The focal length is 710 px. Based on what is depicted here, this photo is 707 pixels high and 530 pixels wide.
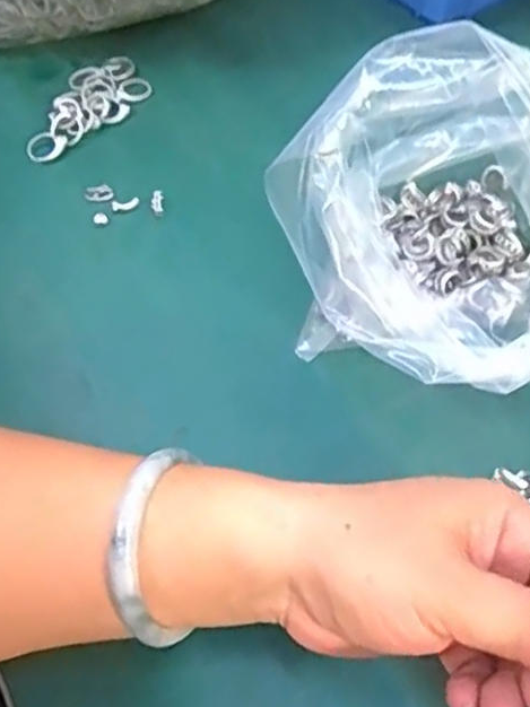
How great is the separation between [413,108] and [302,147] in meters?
0.053

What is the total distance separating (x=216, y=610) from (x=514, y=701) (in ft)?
0.337

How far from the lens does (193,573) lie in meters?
0.247

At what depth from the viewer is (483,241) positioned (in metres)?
0.387

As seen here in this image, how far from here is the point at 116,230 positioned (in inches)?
16.76

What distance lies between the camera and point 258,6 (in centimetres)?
55.3

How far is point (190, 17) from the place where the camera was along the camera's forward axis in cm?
53.6

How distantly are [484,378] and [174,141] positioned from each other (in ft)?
0.867

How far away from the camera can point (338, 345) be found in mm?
372

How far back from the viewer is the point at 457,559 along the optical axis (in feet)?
0.714

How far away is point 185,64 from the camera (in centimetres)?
51.0

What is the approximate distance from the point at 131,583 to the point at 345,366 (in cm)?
16.0

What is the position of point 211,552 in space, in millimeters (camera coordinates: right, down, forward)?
(-17, 65, 243)

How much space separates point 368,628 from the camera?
0.220 m

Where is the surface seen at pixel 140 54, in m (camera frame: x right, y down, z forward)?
(-0.090, -0.218, 0.509)

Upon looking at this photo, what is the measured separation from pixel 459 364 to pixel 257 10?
1.228ft

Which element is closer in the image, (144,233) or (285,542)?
(285,542)

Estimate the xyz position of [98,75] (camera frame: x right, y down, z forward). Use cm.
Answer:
(-11.5, -19.5, 49.2)

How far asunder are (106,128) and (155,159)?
0.157 ft
